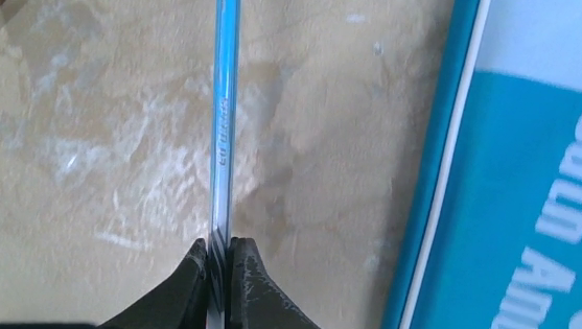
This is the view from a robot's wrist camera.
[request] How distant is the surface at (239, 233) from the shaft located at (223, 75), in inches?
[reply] 2.3
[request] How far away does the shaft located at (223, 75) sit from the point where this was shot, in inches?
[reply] 6.3
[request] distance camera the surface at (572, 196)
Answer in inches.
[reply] 5.6
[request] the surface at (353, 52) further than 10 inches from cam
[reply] No
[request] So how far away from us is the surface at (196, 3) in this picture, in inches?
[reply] 6.3
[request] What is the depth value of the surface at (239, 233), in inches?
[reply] 6.6
